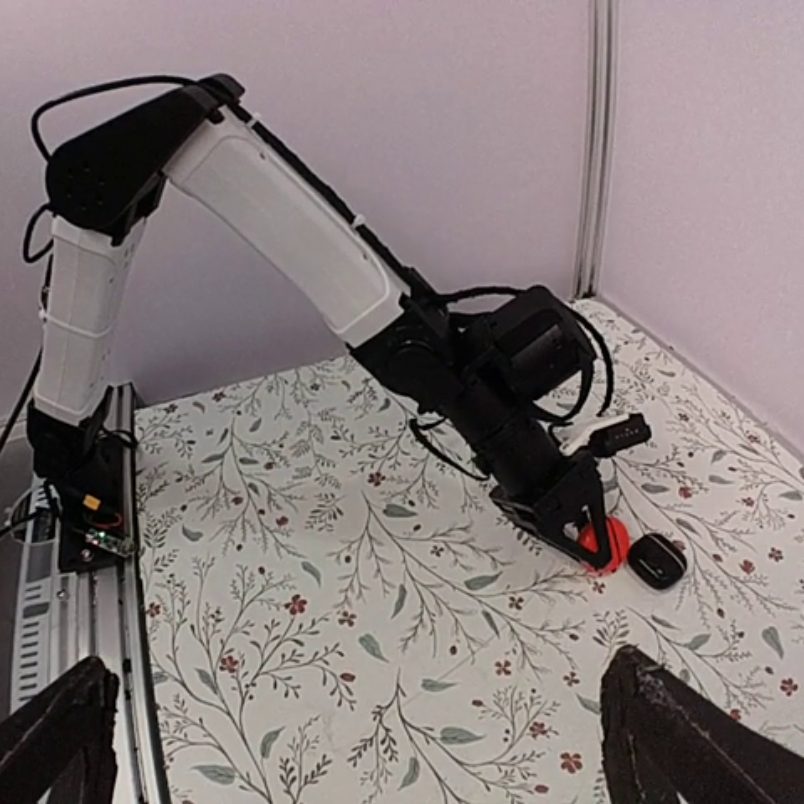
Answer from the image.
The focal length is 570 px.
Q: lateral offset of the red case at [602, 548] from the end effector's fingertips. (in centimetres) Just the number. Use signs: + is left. -20.9
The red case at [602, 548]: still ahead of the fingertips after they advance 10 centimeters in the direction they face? Yes
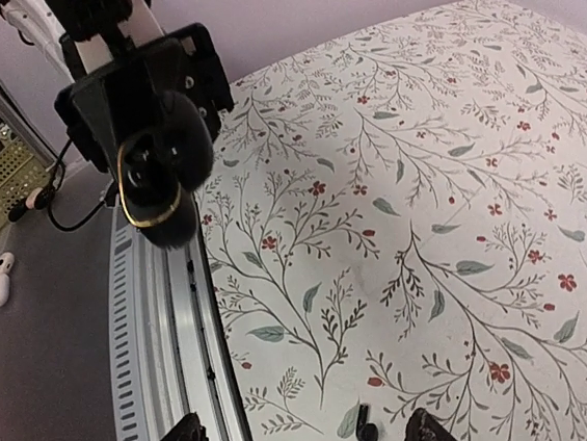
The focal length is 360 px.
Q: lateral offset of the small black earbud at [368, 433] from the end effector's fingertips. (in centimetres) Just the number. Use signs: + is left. -4.5
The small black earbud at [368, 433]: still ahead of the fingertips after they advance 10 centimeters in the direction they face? No
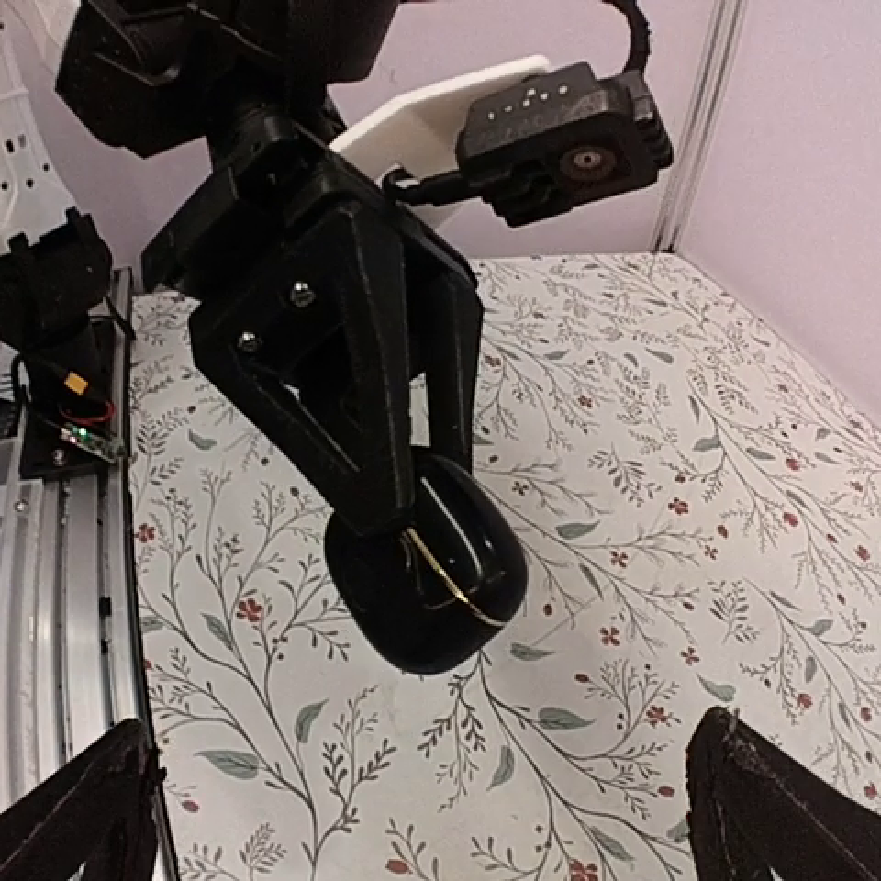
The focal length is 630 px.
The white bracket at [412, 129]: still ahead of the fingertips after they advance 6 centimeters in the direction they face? Yes
